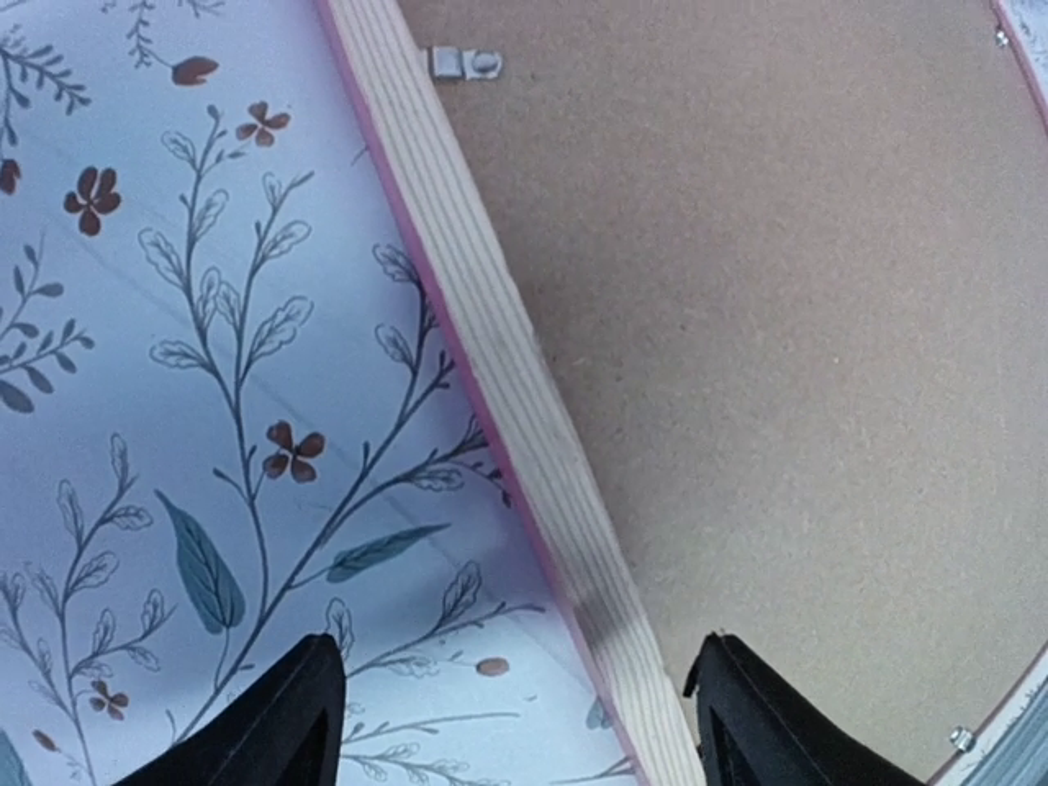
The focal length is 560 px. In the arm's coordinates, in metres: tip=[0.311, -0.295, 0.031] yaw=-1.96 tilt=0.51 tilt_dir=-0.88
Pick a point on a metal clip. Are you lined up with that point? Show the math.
Metal clip: at (449, 64)
Where the gripper would land: (488, 608)
Offset right in the image ≈ -0.010 m
Offset up in the image ≈ 0.121 m
Image right, in the arm's axes = (cos(yaw), sin(yaw)) = (cos(-1.96), sin(-1.96)) = (-0.379, -0.925)
Image up, in the arm's axes = (-sin(yaw), cos(yaw)) = (0.925, -0.379)
Move = offset right · image right + offset up · image up = -0.010 · (-0.379, -0.925) + 0.121 · (0.925, -0.379) = (0.116, -0.037) m
Goal = tip + move = (0.311, -0.295) + (0.116, -0.037) = (0.427, -0.332) m
Length of the move = √(0.116² + (-0.037)²) = 0.122 m
Lined up (within 0.02 m)? 0.122 ≥ 0.02, so no
